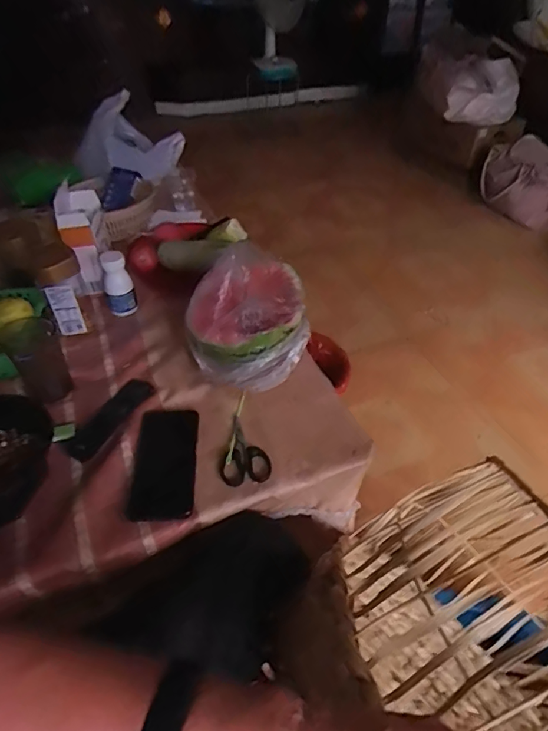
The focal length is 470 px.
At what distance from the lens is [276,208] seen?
1.807 m

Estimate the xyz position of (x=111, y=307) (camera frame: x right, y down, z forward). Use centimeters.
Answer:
(-28.3, -10.1, 81.3)

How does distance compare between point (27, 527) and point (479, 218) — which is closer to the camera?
point (27, 527)

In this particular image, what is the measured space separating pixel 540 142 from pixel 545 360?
1.043 metres

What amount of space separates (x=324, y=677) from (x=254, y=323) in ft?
1.283

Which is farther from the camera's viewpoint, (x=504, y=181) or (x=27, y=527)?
(x=504, y=181)

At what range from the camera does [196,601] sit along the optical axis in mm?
496

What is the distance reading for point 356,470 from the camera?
0.617 metres

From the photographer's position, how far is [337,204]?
180.8 centimetres

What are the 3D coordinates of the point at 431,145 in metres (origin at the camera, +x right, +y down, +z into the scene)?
(0.668, -0.934, 1.987)

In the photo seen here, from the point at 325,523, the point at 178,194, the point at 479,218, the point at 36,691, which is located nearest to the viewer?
the point at 36,691

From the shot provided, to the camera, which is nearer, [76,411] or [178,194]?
[76,411]

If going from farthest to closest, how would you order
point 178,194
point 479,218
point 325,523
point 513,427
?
point 479,218, point 513,427, point 178,194, point 325,523

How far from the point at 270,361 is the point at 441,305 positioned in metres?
1.091

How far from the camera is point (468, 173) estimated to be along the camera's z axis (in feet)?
6.397

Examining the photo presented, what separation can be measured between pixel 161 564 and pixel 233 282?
363 millimetres

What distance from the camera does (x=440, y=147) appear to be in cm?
196.6

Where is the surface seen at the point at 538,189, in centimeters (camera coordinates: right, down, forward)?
(108.3, -71.9, 191.0)

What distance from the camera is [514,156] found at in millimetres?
1899

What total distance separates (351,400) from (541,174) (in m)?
1.365

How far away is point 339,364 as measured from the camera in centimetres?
107.2

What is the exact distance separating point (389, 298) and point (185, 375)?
40.23 inches

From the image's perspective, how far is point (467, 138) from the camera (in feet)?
6.332
